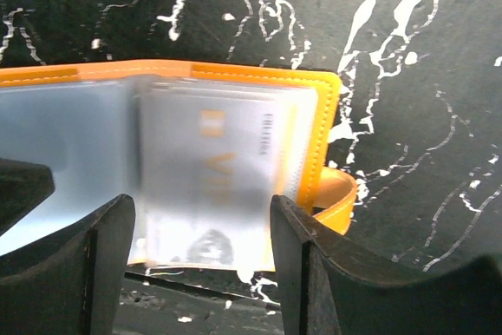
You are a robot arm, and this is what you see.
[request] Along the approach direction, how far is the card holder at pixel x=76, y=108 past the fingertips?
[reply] 0.7 in
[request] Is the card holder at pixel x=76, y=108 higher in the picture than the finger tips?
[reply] yes
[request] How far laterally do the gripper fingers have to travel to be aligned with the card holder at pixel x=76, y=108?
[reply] 1.7 in to the left
